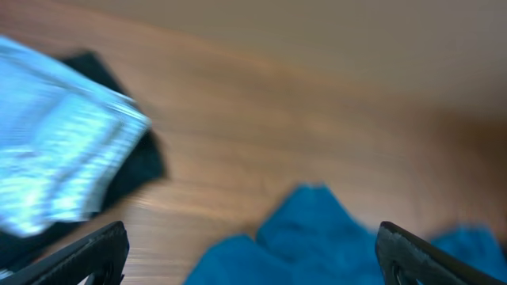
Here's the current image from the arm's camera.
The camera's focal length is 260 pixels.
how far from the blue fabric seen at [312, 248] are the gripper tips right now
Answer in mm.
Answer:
Distance from the claw tips to the blue fabric seen at [312, 248] is estimated at 375 millimeters.
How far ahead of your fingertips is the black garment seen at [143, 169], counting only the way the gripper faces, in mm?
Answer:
The gripper's remaining advance to be level with the black garment seen at [143, 169] is 250 millimeters.
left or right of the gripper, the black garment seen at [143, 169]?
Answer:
With respect to the fingers, the black garment seen at [143, 169] is located on the left.
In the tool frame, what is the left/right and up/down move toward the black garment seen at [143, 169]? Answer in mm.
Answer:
To line the gripper up with the black garment seen at [143, 169] in its own frame, it should move 161 millimeters to the left and 127 millimeters down.
